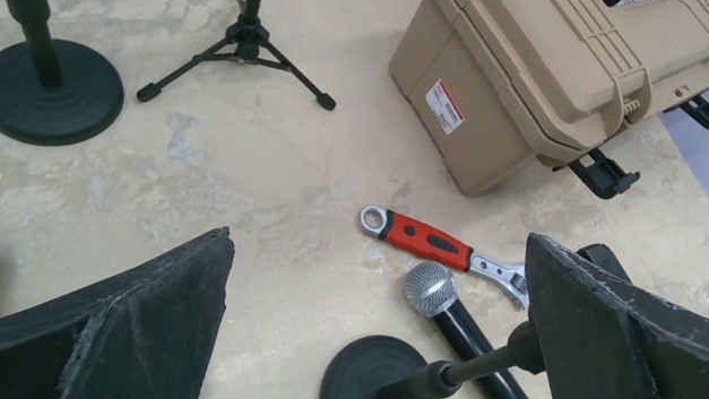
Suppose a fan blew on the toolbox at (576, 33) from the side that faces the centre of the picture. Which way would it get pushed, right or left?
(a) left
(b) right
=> (b)
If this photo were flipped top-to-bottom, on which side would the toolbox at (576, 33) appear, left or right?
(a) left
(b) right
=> (b)
